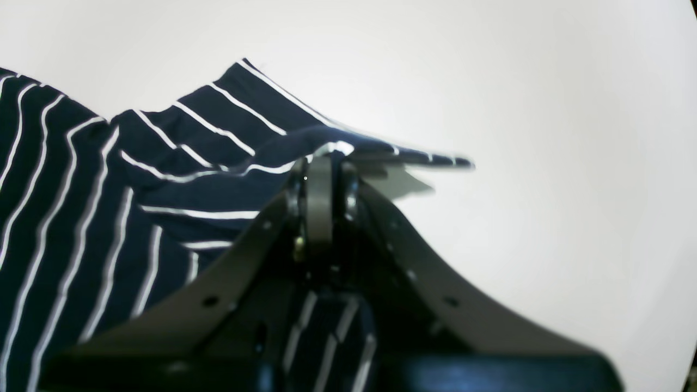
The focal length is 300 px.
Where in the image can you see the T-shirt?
(109, 196)

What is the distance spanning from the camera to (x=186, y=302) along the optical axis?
0.187ft

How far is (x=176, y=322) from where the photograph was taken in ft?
0.169

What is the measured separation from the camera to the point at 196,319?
5.2 centimetres
